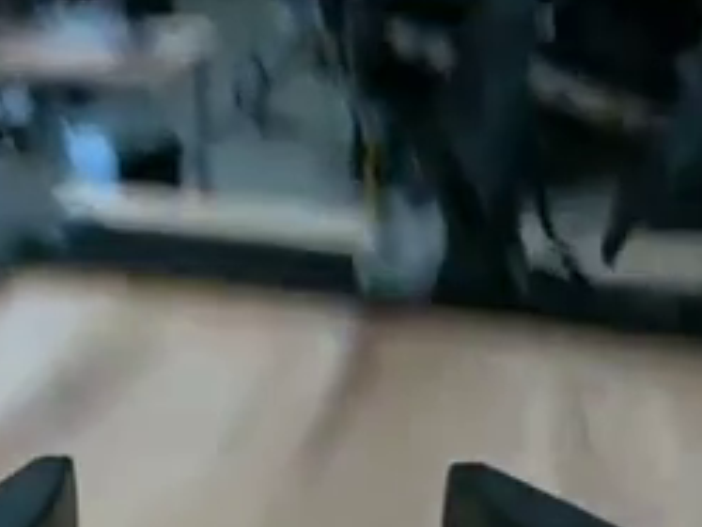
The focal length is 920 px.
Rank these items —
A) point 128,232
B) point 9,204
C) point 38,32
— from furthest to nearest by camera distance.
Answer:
1. point 9,204
2. point 38,32
3. point 128,232

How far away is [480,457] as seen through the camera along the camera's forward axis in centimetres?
52.9

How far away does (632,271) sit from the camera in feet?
2.352

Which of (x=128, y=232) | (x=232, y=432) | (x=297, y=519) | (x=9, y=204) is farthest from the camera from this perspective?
(x=9, y=204)

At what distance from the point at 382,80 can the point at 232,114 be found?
13.371ft

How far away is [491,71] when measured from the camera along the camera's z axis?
40.4cm

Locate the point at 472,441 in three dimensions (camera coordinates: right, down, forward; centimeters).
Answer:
(6.8, 10.3, 54.4)

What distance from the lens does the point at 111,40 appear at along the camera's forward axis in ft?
9.482

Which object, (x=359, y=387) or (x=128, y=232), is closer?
(x=359, y=387)

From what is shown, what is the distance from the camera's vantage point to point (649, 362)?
0.640 metres

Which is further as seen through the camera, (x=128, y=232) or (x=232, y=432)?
(x=128, y=232)

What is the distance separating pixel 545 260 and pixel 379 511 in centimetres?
30.4

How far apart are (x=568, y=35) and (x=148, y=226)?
18.97 inches

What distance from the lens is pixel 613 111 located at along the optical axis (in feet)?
1.309

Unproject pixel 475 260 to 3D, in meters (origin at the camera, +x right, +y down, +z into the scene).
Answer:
(0.085, -0.001, 0.686)

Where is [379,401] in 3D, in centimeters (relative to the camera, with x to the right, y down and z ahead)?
(1.6, 8.6, 57.7)

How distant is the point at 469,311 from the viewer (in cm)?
69.3

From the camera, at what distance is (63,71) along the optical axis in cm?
255.3

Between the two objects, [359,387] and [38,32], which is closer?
[359,387]

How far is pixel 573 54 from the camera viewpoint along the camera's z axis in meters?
0.401

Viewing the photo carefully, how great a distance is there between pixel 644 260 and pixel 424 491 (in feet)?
1.043

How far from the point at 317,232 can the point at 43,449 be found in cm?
35.0

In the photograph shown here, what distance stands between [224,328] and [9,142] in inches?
163.56
